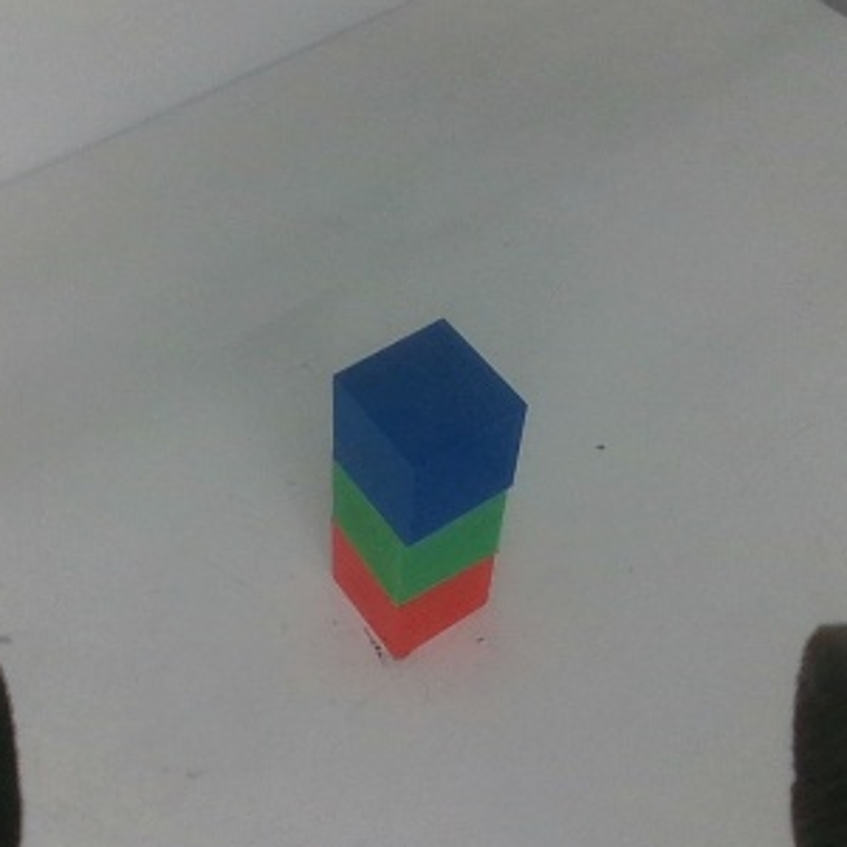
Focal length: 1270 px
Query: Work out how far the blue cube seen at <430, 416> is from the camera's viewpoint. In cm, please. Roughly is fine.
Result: 45 centimeters
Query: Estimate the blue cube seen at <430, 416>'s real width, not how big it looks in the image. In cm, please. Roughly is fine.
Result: 7 centimeters
